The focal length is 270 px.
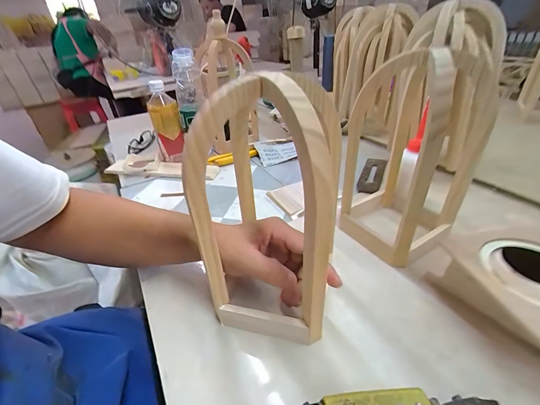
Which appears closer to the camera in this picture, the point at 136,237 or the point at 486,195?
the point at 136,237

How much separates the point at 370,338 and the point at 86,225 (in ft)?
1.189

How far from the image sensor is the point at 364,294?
32.5 centimetres

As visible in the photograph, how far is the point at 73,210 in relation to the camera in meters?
0.337

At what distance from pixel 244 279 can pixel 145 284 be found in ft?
0.443

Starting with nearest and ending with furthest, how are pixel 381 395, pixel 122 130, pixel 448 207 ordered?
pixel 381 395
pixel 448 207
pixel 122 130

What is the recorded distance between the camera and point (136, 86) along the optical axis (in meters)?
1.656

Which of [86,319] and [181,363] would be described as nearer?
[181,363]

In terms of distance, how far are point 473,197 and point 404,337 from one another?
1.085 ft

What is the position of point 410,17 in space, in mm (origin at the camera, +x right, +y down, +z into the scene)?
(310, -409, 590)

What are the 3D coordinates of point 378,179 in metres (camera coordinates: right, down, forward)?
(0.226, -0.047, 0.558)

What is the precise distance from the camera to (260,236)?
0.930 ft

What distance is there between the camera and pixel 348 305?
316 mm

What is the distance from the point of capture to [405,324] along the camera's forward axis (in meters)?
0.290

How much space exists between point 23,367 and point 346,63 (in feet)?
3.369

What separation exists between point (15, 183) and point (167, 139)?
0.387m

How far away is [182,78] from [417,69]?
49.9 centimetres

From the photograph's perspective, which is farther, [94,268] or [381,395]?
[94,268]

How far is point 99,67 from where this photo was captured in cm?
228.1

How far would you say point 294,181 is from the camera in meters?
0.553

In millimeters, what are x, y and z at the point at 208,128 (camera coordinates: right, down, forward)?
(-45, -54, 194)

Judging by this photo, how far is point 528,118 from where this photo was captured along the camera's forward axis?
71.2cm

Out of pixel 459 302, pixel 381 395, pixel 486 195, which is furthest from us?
pixel 486 195
